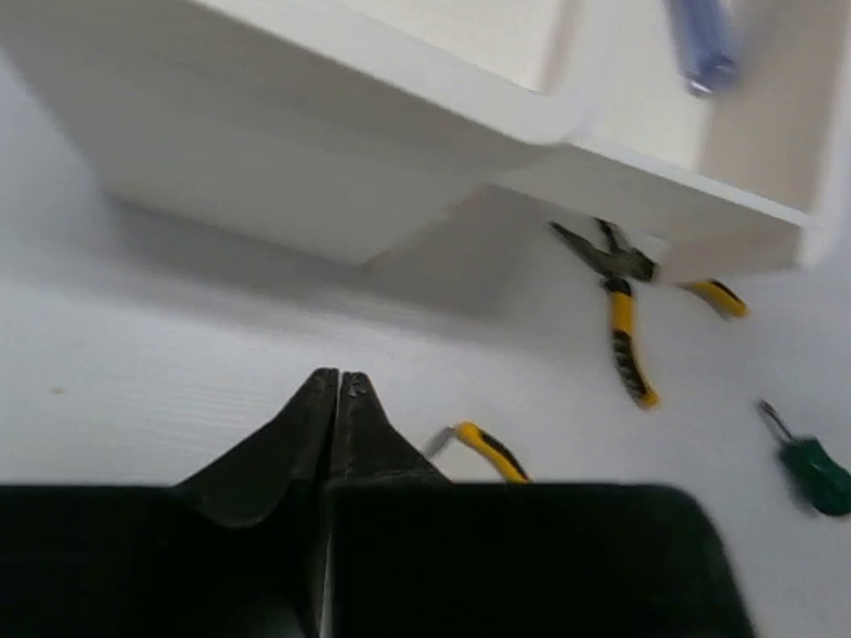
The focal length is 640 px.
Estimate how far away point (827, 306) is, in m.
0.49
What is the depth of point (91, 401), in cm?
38.2
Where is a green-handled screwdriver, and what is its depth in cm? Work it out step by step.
Pixel: (816, 476)
Edges: (788, 474), (821, 443)
Size in pixels = √((821 - 788)² + (474 - 443)²) = 45 px
Actual size ≈ 3.2 cm
Distance = focal length · actual size / size in pixels = 640 · 3.2 / 45 = 45.5 cm
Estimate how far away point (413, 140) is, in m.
0.19
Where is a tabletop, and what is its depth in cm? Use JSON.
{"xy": [20, 355], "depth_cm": 37.5}
